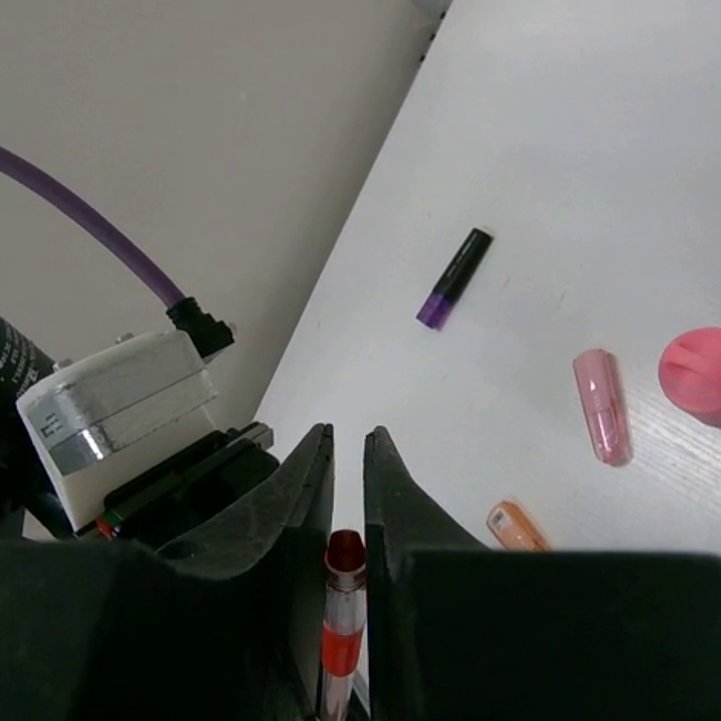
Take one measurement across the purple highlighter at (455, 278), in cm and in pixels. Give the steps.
Physical size ≈ 10.3 cm
Endpoints: (427, 324), (484, 232)
Size in pixels = √((484 − 427)² + (324 − 232)²) = 108 px
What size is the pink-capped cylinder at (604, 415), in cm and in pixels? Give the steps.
Physical size ≈ 8.7 cm
Endpoints: (590, 349), (615, 466)
Size in pixels = √((615 − 590)² + (466 − 349)²) = 120 px
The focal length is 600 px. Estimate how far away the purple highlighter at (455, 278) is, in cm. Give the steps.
Depth = focal length × physical size / size in pixels = 600 × 10.3 / 108 = 57.2 cm
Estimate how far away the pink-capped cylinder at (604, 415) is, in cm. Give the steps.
Depth = focal length × physical size / size in pixels = 600 × 8.7 / 120 = 43.5 cm
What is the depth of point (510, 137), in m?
0.592
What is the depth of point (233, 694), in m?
0.063
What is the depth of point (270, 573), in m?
0.073
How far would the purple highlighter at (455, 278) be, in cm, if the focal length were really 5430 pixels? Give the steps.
Depth = focal length × physical size / size in pixels = 5430 × 10.3 / 108 = 517.9 cm
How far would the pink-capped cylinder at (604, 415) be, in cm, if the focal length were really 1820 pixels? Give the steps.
Depth = focal length × physical size / size in pixels = 1820 × 8.7 / 120 = 131.9 cm
